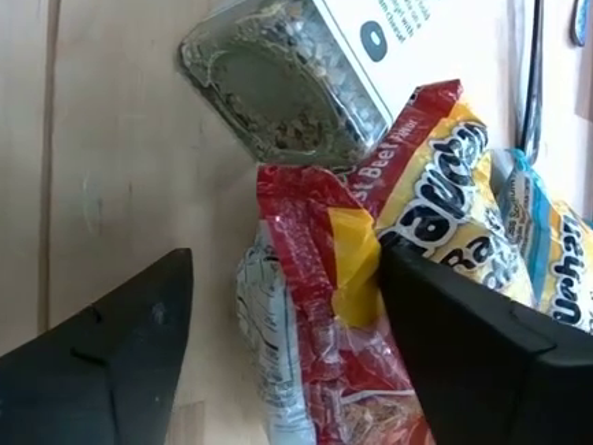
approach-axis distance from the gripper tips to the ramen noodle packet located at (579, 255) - 0.073 m
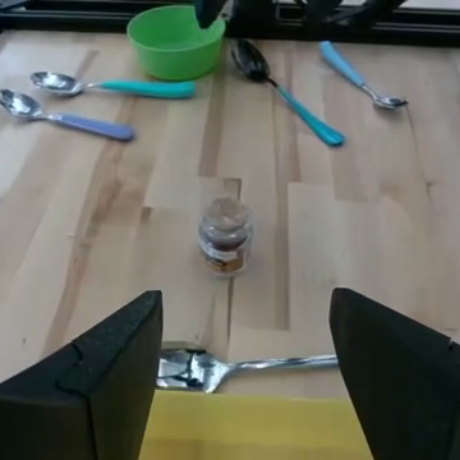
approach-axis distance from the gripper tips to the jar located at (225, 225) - 0.179 m
